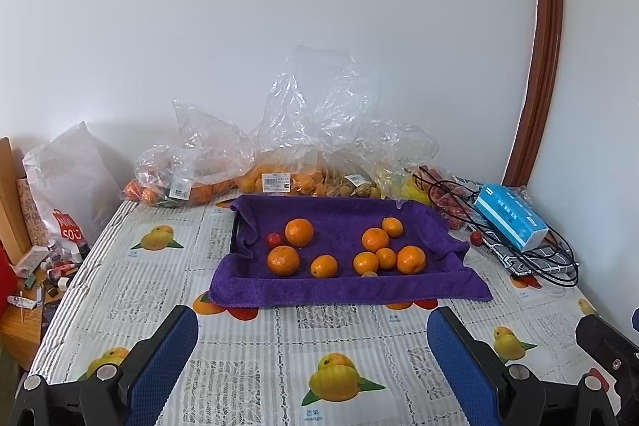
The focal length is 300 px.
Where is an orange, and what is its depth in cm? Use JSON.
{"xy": [283, 257], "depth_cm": 38.8}
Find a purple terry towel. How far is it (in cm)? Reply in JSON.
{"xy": [243, 282], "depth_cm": 34.0}
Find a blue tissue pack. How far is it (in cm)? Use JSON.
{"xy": [514, 220], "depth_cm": 48.9}
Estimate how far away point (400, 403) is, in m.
0.258
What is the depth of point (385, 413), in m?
0.249
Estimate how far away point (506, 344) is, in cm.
32.2
